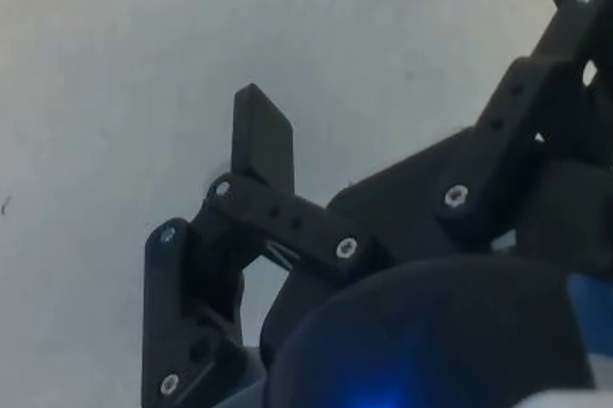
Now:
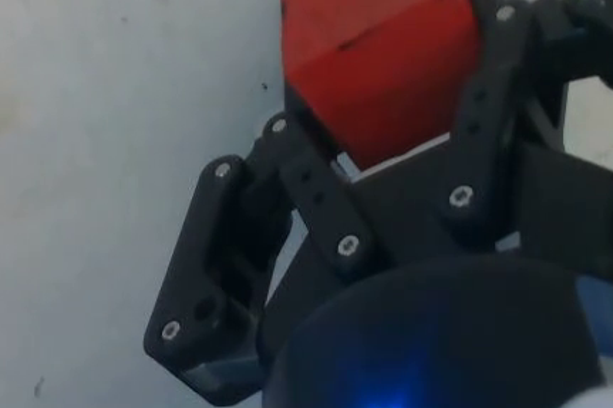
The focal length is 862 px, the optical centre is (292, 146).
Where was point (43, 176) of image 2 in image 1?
out of view
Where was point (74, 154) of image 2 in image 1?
out of view
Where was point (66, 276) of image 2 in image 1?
[46, 91]
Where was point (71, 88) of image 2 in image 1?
out of view
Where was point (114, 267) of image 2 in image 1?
[94, 88]
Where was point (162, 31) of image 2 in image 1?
out of view
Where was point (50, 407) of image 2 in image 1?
[12, 227]
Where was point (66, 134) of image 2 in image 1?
out of view
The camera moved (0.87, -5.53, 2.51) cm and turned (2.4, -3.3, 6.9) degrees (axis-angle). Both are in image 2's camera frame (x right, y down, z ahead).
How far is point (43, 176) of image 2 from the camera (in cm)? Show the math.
In image 1: out of view, so can't triangulate
Depth by eye ≈ 35.8 cm
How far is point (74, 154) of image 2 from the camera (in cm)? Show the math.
In image 1: out of view, so can't triangulate
Depth by eye ≈ 35.1 cm
